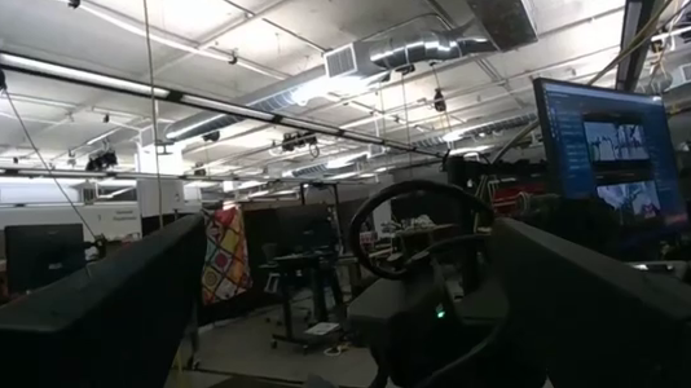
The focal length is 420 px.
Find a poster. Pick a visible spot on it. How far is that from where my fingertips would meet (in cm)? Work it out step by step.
Where the fingertips would meet: pixel (350, 234), depth ~ 11.0 cm
Poster: pixel (225, 274), depth ~ 567.7 cm
Ahead = object depth - fingertip depth = 567.7 - 11.0 = 556.7 cm
Right of the fingertips ~ -117.5 cm
Down from the fingertips ~ 151.6 cm
Distance = sqrt(ahead**2 + right**2 + down**2) = sqrt(556.7**2 + (-117.5)**2 + 151.6**2) = 588.8 cm
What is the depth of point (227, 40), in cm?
379.9
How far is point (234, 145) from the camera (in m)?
5.586
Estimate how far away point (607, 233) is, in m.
0.449
